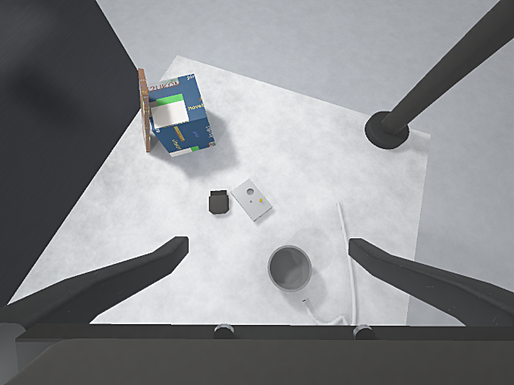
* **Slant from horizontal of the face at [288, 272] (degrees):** 0
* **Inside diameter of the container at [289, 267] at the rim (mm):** 66
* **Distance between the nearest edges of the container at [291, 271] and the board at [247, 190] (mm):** 68
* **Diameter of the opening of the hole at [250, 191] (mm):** 14
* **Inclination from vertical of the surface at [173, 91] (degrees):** 90
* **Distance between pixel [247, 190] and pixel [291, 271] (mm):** 174
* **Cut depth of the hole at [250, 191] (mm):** 10
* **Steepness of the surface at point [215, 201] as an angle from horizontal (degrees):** 0
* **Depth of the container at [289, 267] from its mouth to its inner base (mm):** 38
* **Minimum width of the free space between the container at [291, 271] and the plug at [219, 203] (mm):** 117
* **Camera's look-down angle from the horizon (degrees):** 72
